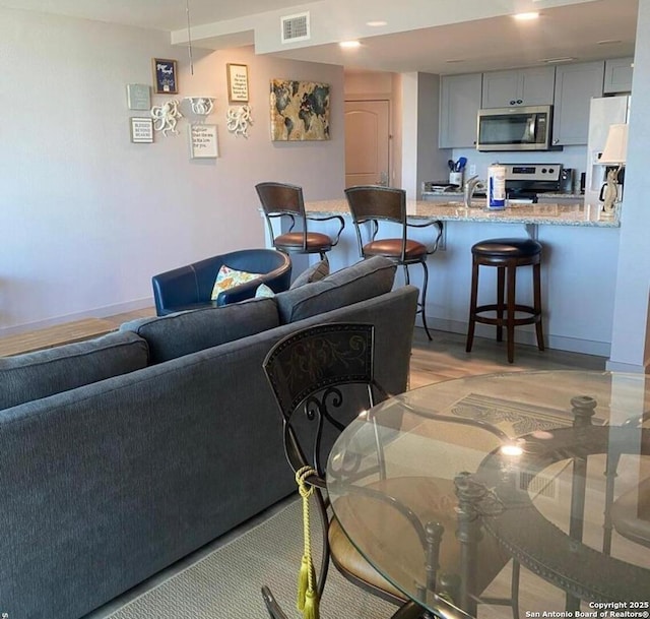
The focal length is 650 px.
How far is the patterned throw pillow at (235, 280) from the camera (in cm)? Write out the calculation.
Endpoints: (211, 300), (260, 274)
True size: about 33.7 cm
Apparent size = sqrt((260 - 211)^2 + (300 - 274)^2) = 55 px
Distance from the camera = focal length * true size / apparent size = 650 * 33.7 / 55 = 398.3 cm
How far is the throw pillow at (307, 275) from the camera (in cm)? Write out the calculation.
Endpoints: (290, 288), (329, 264)
True size: about 21.4 cm
Apparent size = sqrt((329 - 290)^2 + (288 - 264)^2) = 46 px
Distance from the camera = focal length * true size / apparent size = 650 * 21.4 / 46 = 302.4 cm
